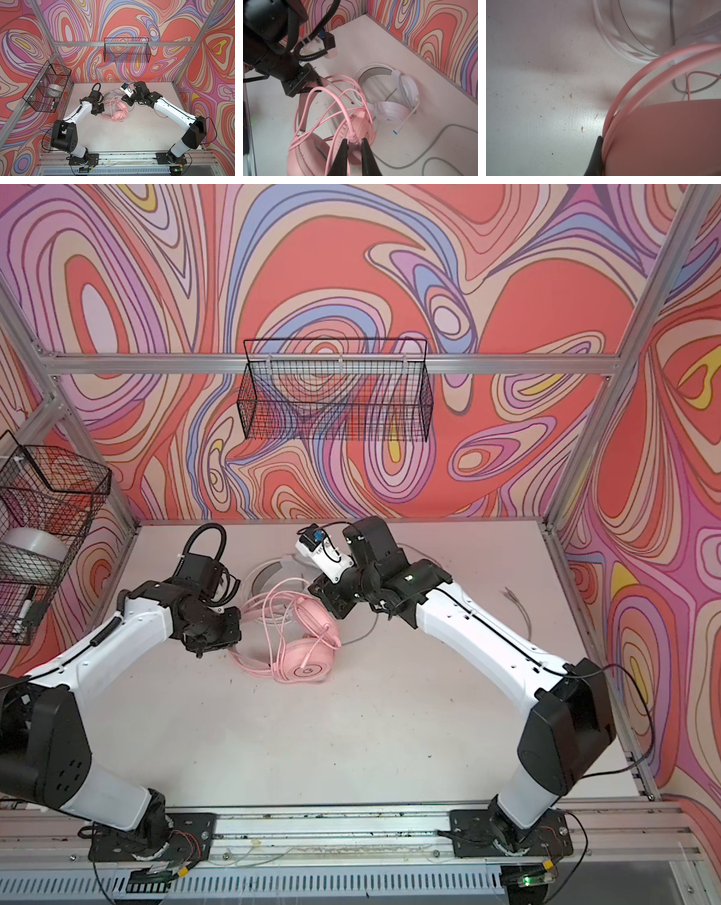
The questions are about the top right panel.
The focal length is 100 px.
How far apart are the spot at pixel x=556, y=145 and the spot at pixel x=614, y=15 in real space, point to point, in millimeters? Reply in plain English.
=> The distance separating the spot at pixel x=556, y=145 and the spot at pixel x=614, y=15 is roughly 237 mm.
camera distance: the spot at pixel x=589, y=132 less than the spot at pixel x=614, y=15?
=> No.
What's the camera's distance to the spot at pixel x=556, y=145, in millimeters? Reply in plain English.
=> The z-distance from the camera to the spot at pixel x=556, y=145 is 185 mm.
How far is the spot at pixel x=491, y=163 from me, looking through this camera, in millimeters? Reply in plain English.
=> The estimated depth of the spot at pixel x=491, y=163 from the camera is 170 mm.
Q: distance between the spot at pixel x=680, y=85 and the spot at pixel x=579, y=43, in millimeters? Reply in plain English.
=> The distance separating the spot at pixel x=680, y=85 and the spot at pixel x=579, y=43 is roughly 222 mm.
Pick the farther one: the spot at pixel x=626, y=60 or the spot at pixel x=680, y=85. Reply in plain English.
=> Between the spot at pixel x=680, y=85 and the spot at pixel x=626, y=60, the one that lies farther from the camera is the spot at pixel x=680, y=85.
